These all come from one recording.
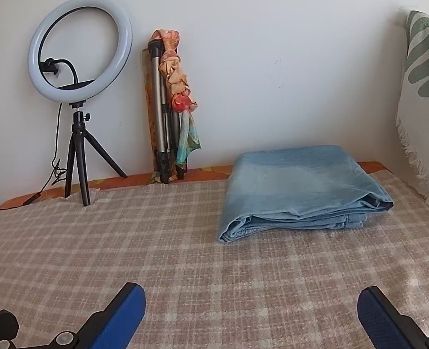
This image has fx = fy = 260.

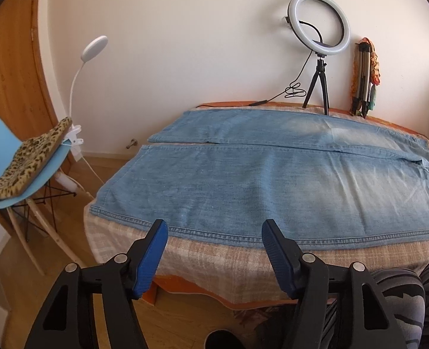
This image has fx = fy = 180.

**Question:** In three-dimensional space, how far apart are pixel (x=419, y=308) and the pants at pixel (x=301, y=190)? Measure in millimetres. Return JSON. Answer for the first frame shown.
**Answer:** {"estimate_mm": 248}

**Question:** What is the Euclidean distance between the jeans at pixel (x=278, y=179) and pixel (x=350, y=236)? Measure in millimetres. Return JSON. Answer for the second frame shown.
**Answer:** {"estimate_mm": 144}

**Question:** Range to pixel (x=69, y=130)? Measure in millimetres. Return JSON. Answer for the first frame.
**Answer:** {"estimate_mm": 587}

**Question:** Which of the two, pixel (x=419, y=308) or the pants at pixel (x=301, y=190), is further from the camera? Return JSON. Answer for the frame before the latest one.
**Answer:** {"estimate": "pants at pixel (x=301, y=190)"}

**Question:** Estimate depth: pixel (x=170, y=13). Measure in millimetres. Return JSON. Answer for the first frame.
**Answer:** {"estimate_mm": 475}

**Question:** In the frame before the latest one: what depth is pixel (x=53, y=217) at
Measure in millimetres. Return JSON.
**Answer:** {"estimate_mm": 473}

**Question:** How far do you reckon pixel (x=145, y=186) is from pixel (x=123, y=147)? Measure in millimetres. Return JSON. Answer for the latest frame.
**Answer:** {"estimate_mm": 938}

